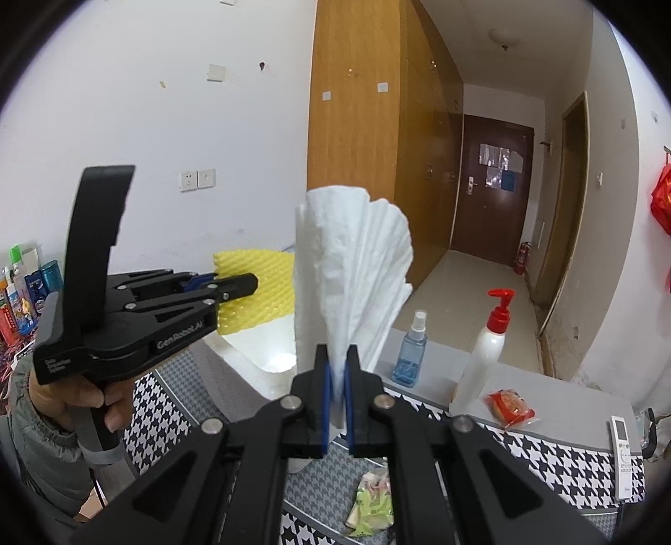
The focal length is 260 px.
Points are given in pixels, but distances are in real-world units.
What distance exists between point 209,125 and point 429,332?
1.846 m

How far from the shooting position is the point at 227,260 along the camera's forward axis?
0.624ft

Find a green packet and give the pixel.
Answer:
(371, 507)

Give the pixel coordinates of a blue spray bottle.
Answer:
(410, 356)

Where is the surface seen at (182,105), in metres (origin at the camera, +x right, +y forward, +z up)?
(-0.642, 0.729, 0.754)

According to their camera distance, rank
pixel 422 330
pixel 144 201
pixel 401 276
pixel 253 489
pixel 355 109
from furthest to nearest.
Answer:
pixel 355 109 → pixel 144 201 → pixel 422 330 → pixel 401 276 → pixel 253 489

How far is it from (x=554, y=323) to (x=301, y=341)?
2089mm

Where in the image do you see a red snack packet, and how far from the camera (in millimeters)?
[509, 404], 298 millimeters

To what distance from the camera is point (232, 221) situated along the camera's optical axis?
118.6 centimetres

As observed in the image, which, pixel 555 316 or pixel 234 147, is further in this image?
pixel 555 316

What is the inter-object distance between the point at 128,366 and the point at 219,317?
10.9cm

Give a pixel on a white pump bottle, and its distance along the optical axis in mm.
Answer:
[482, 365], 269 mm

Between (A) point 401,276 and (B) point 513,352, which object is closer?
(A) point 401,276

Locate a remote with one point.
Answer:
[623,455]

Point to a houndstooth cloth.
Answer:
(544, 452)

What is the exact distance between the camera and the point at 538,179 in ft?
7.933

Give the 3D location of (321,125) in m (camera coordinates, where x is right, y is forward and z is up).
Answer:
(-0.089, 1.334, 0.967)

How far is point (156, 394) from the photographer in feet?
1.040

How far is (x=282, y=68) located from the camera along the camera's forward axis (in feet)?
3.398

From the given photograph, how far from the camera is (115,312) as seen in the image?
4.02 inches

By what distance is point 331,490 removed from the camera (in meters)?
0.225

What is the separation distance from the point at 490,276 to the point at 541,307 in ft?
2.670

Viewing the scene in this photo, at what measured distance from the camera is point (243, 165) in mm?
1119
